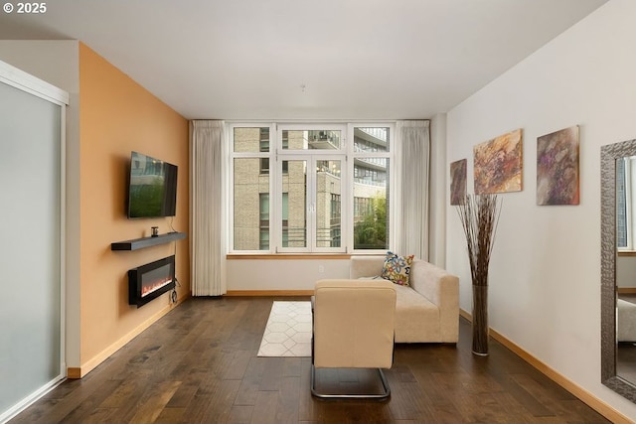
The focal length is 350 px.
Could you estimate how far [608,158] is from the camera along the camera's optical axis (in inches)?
93.3

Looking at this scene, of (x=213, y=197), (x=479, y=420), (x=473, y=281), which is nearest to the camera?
(x=479, y=420)

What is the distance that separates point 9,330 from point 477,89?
4.91 meters

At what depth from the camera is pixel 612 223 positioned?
2.33 metres

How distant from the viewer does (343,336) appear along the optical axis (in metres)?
2.54

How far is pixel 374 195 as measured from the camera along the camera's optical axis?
5.85 m

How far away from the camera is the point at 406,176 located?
5.60 metres

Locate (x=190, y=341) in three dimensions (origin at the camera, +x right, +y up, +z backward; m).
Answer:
(-1.35, -1.36, -3.74)

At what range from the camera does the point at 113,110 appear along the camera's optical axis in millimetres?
3480

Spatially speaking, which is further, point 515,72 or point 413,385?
point 515,72

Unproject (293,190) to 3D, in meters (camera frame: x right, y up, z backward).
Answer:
(-0.40, 0.36, -5.82)

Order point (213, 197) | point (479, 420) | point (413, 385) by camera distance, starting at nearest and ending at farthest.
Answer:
1. point (479, 420)
2. point (413, 385)
3. point (213, 197)

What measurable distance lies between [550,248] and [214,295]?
452 cm

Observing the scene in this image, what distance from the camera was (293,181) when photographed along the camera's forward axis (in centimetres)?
582

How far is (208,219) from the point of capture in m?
5.56

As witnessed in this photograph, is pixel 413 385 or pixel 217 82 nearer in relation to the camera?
pixel 413 385

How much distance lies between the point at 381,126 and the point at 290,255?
2586mm

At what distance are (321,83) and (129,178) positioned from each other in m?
2.27

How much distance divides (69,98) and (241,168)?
3028mm

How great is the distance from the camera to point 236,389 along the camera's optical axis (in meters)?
2.72

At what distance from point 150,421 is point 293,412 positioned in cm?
93

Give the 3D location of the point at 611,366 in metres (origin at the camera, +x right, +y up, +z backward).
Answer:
(1.94, -1.02, -2.35)
